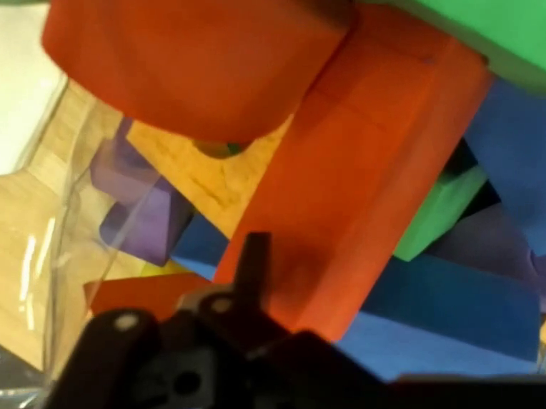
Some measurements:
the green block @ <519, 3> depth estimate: 4.4 in
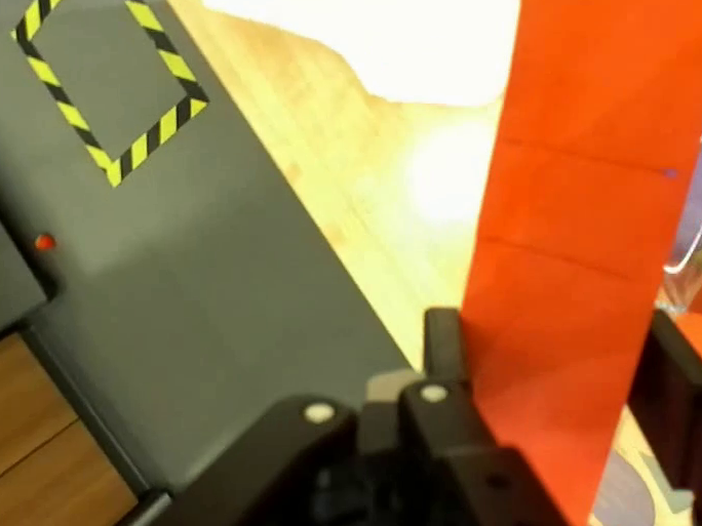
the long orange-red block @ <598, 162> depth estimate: 5.5 in
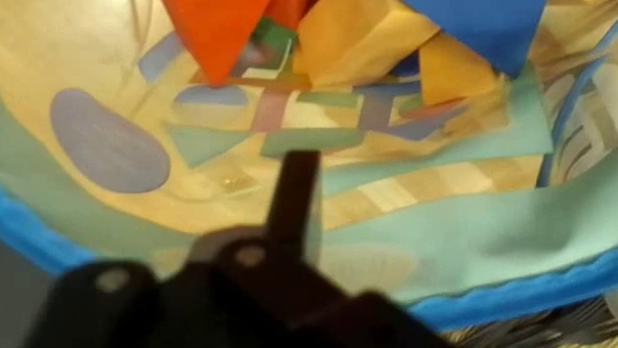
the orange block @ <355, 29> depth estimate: 13.7 in
